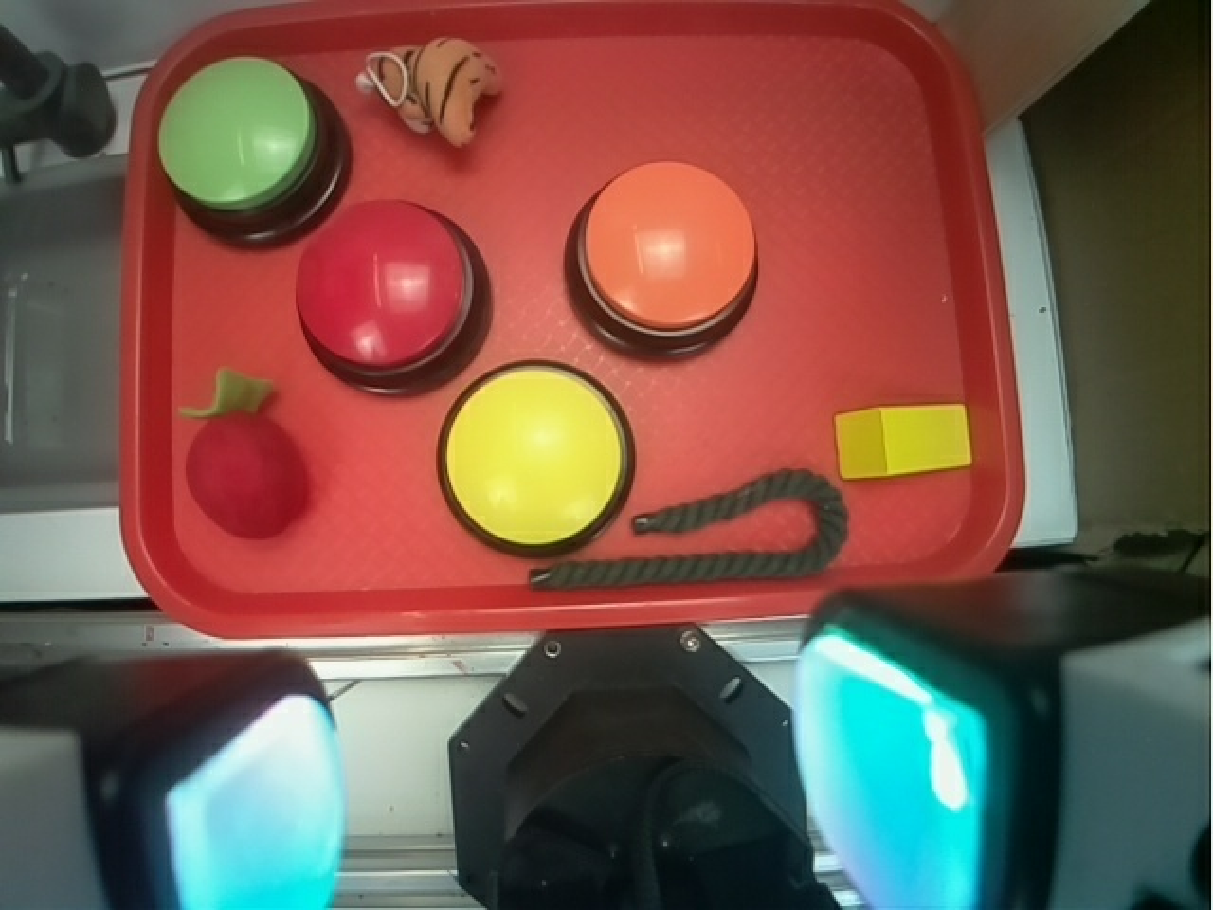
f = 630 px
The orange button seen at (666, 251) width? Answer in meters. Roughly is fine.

Maybe 0.08 meters.

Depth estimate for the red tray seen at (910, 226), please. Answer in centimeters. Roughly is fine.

Roughly 30 centimeters from the viewpoint.

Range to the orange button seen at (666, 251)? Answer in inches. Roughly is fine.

10 inches or so.

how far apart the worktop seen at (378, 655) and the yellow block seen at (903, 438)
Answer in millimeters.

Approximately 261 millimeters.

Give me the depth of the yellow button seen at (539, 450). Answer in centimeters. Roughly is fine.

Roughly 26 centimeters.

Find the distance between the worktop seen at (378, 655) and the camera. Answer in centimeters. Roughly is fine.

Depth: 29 centimeters.

